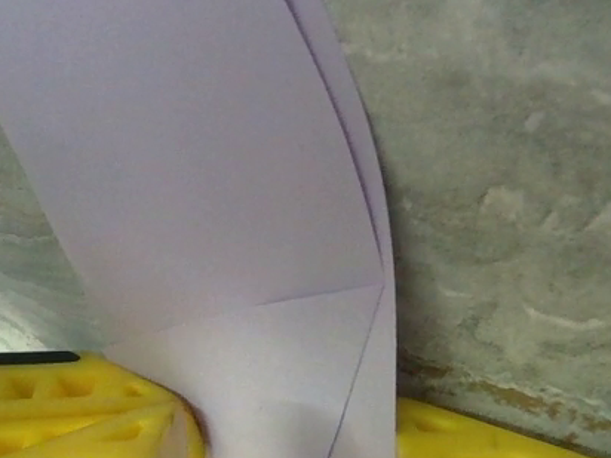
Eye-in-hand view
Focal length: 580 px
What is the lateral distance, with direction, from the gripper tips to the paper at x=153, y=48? left by 22 mm
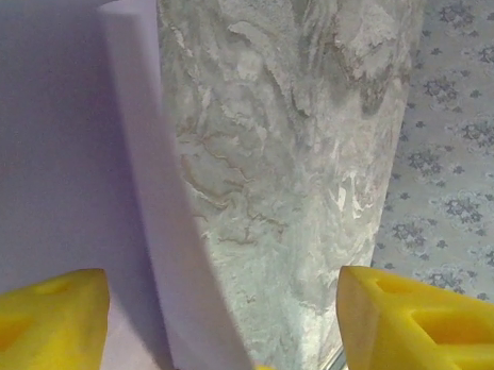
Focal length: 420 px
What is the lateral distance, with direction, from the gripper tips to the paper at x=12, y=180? left by 55 mm
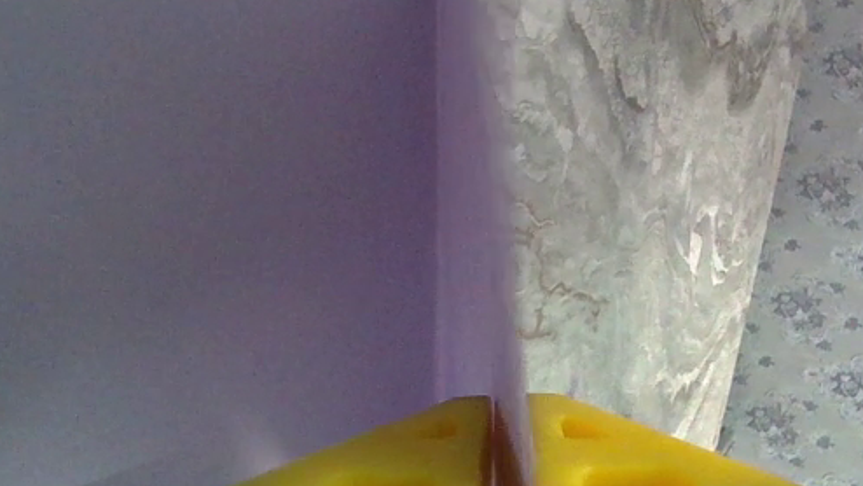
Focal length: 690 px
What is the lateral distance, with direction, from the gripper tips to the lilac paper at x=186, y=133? left by 45 mm
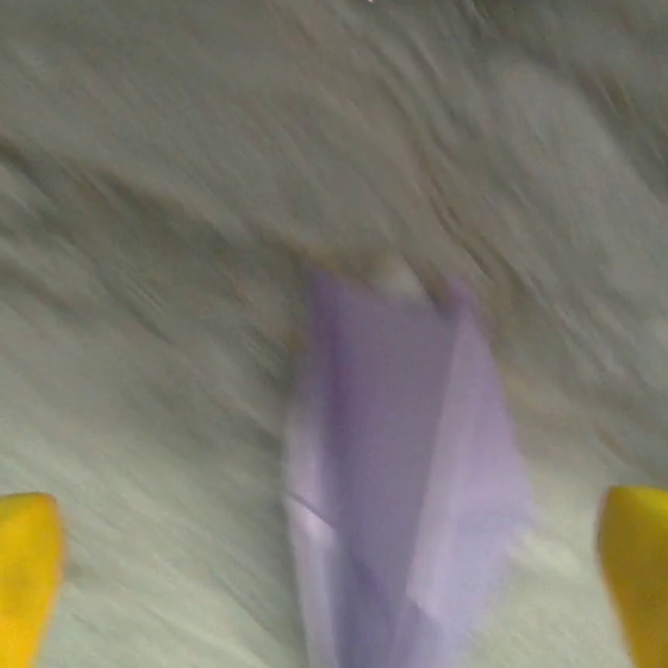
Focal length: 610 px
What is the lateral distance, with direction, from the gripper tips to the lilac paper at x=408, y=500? right by 34 mm
